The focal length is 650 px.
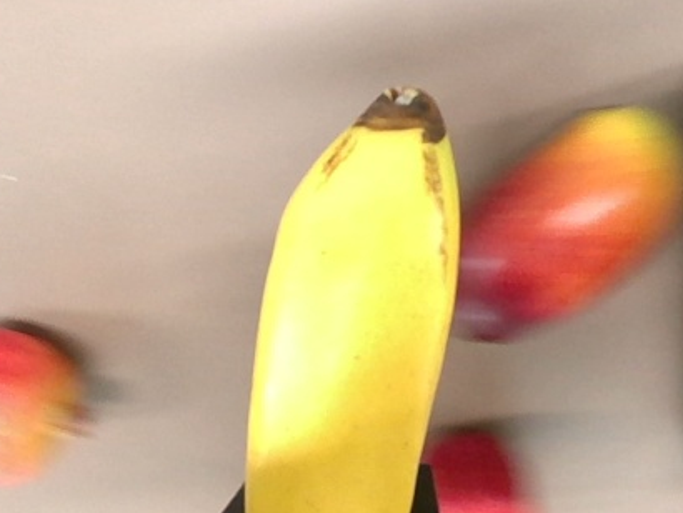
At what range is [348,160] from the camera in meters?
0.122

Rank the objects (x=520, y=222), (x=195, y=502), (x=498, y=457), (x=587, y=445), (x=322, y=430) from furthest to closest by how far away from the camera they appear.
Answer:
1. (x=195, y=502)
2. (x=587, y=445)
3. (x=498, y=457)
4. (x=520, y=222)
5. (x=322, y=430)

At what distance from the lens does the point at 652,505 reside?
0.381 meters

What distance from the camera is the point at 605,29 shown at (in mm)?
266

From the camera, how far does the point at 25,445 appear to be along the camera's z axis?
0.326 metres

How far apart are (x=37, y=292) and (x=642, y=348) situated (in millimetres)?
323

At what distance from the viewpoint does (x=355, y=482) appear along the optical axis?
11.7 centimetres

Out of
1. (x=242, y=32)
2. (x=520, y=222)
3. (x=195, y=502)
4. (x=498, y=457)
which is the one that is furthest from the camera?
(x=195, y=502)

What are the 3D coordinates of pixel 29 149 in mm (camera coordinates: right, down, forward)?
(-148, -51, 316)

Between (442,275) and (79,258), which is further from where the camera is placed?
(79,258)

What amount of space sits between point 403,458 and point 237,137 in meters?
0.212

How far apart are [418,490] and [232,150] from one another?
20.2cm

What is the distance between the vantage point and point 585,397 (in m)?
0.350

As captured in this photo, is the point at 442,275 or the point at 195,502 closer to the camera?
the point at 442,275

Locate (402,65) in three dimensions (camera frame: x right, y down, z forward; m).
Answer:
(0.027, -0.083, 0.281)

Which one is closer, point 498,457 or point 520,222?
point 520,222

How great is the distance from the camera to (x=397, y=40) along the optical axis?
0.276 metres

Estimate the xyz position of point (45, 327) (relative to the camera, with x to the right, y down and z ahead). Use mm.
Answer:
(-161, 39, 362)

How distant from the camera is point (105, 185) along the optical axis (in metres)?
0.320

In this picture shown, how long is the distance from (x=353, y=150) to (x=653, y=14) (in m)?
0.205

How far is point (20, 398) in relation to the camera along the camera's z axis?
0.324m

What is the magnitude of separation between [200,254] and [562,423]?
22.1cm

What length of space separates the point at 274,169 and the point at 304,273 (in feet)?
0.640
